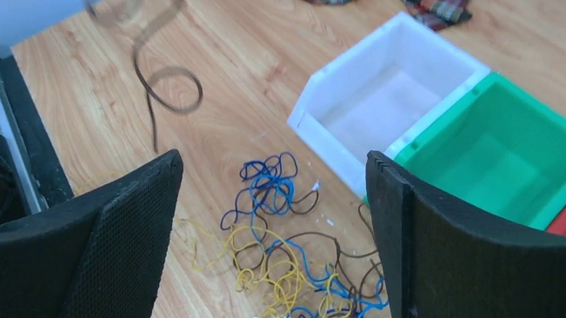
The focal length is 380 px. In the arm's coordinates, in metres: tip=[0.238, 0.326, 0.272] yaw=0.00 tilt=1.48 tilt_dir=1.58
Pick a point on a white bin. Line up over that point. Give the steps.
White bin: pixel (378, 95)
Going straight down, the gripper lands at: (304, 282)
Error right in the picture ≈ 0.097 m
Error up in the picture ≈ 0.214 m
Picture right, in the arm's axes = (cos(yaw), sin(yaw)) = (cos(0.00), sin(0.00)) = (1.000, 0.000)
Picture up, in the arm's axes = (-sin(yaw), cos(yaw)) = (0.000, 1.000)
Move = error right * picture right + error up * picture up = 0.097 * (1.000, 0.000) + 0.214 * (0.000, 1.000) = (0.097, 0.214) m
New position = tip + move = (0.238, 0.326) + (0.097, 0.214) = (0.335, 0.540) m
Distance to move = sqrt(0.097^2 + 0.214^2) = 0.235 m
Lined up to begin with (within 0.02 m)? 0.235 >= 0.02, so no
